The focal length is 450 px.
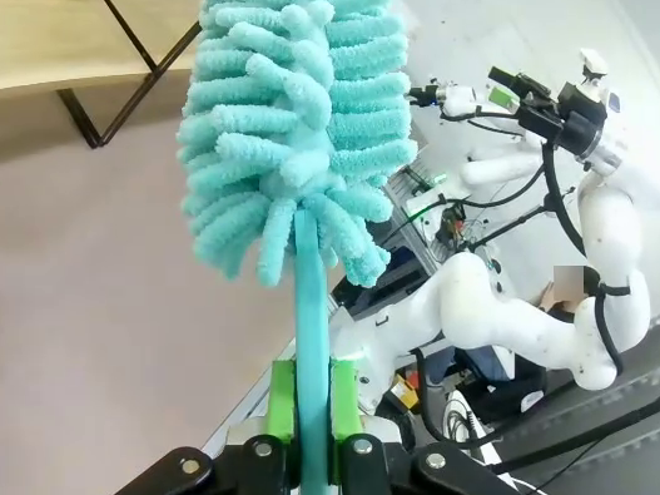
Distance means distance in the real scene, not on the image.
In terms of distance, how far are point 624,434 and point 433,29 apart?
10.432 feet

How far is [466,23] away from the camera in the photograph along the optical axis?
299.1 cm

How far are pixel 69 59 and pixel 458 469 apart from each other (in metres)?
0.51

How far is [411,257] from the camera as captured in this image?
2.27 meters

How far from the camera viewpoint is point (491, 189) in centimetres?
203.1

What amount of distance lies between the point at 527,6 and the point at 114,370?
3.46 m

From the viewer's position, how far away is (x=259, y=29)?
12.3cm

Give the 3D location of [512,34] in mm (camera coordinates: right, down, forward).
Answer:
(1348, -1569, 2908)

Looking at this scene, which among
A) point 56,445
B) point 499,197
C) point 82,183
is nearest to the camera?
point 56,445

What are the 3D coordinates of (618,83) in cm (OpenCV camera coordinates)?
(214.2, -123.9, 275.3)

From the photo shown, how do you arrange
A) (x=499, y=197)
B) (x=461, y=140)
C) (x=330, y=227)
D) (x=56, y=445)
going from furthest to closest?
(x=461, y=140)
(x=499, y=197)
(x=56, y=445)
(x=330, y=227)

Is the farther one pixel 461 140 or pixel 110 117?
pixel 461 140

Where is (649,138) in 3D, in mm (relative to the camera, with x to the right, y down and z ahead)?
(2436, -860, 2799)

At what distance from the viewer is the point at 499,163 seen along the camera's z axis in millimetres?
1812

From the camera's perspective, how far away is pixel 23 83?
1.127 ft

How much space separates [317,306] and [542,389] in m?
2.55

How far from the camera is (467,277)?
0.91 metres

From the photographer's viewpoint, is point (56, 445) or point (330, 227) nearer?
point (330, 227)

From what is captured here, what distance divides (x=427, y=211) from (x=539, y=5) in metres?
2.09

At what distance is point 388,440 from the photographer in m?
0.11

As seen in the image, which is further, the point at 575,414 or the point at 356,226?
the point at 575,414

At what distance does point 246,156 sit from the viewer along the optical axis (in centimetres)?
11.8

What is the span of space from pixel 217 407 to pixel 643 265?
3758 mm
